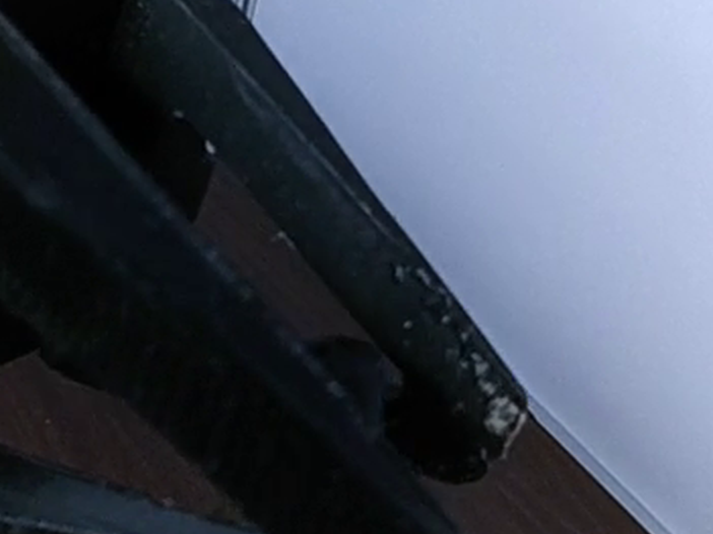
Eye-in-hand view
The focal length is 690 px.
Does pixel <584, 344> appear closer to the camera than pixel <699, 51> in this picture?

nope

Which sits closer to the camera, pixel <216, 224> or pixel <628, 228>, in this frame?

pixel <628, 228>

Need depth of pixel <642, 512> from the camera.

0.587m

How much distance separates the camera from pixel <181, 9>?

0.086m

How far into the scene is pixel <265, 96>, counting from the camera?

0.083m

